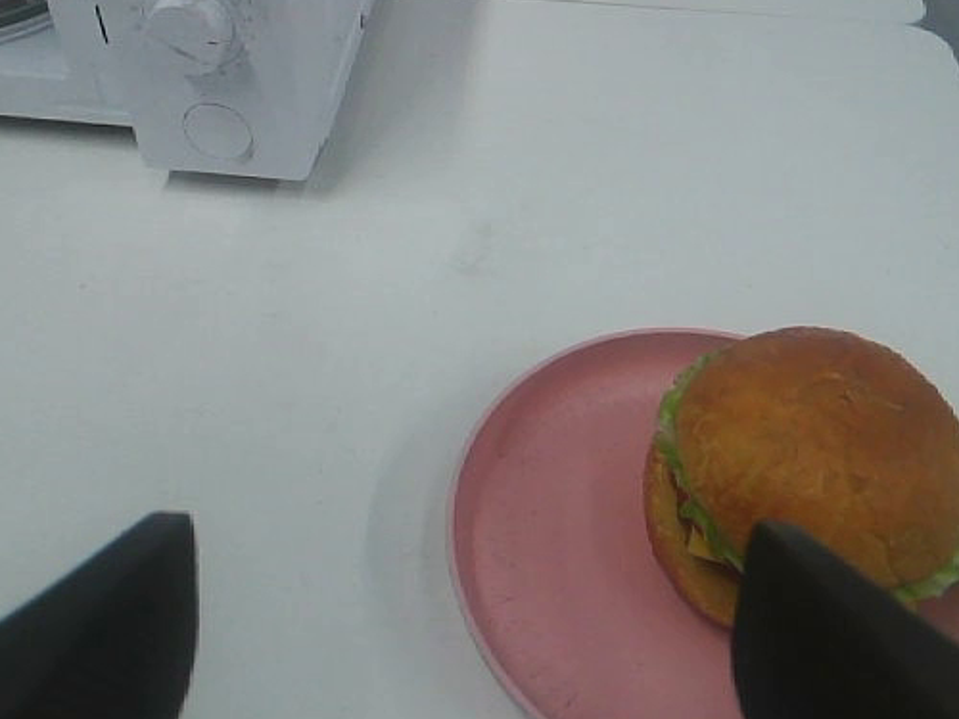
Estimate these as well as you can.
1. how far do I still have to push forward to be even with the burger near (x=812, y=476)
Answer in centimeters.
16.7 cm.
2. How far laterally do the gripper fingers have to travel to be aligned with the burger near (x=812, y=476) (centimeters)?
11.0 cm to the right.
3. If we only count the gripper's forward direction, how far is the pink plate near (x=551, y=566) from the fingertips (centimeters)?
22.8 cm.
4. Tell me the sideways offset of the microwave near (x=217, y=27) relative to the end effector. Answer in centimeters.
11.1 cm to the left.
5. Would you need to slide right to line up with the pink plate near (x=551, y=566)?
Yes.
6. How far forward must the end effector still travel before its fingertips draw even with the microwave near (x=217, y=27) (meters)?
0.362 m.
